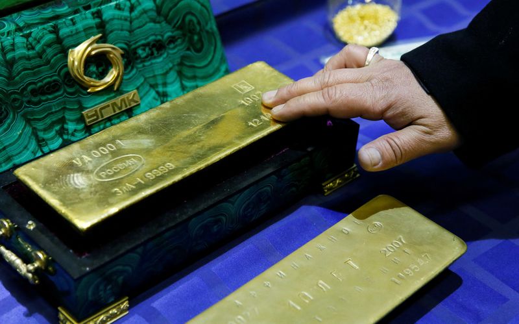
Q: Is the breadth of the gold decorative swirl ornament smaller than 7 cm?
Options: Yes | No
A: Yes
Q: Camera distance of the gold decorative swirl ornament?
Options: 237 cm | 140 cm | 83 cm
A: 83 cm
